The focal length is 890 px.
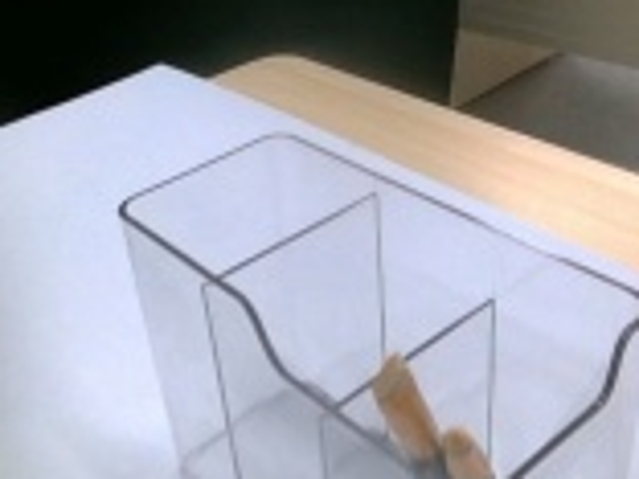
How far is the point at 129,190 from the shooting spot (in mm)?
455

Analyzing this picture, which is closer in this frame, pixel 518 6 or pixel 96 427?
pixel 96 427

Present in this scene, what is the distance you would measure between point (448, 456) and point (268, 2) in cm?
101.9

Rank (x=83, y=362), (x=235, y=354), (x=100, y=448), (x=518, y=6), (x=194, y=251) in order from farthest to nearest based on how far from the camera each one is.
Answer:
(x=518, y=6) → (x=83, y=362) → (x=100, y=448) → (x=194, y=251) → (x=235, y=354)

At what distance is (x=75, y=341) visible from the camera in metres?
0.35

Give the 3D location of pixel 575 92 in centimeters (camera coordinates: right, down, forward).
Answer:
(55.0, -32.2, 194.0)

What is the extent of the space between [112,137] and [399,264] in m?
0.30

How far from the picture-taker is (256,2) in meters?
1.10

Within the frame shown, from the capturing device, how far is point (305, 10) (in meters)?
1.17

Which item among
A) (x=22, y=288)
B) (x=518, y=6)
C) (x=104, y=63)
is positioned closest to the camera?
(x=22, y=288)

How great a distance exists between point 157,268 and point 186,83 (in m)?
0.35

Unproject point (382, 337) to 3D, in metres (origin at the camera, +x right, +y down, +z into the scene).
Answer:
(0.019, 0.029, 0.273)

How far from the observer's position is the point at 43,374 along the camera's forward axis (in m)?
0.34

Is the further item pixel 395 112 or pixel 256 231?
pixel 395 112

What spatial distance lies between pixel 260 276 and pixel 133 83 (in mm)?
379

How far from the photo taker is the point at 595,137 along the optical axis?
5.751 ft

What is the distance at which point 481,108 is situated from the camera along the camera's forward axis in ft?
6.25

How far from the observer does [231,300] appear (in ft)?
0.68

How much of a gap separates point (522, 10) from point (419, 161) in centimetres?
119.1

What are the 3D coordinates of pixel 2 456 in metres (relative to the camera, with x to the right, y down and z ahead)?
(-0.109, 0.074, 0.305)

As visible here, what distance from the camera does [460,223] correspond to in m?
0.23

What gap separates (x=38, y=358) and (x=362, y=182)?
0.17 m

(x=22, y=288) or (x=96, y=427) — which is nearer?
(x=96, y=427)
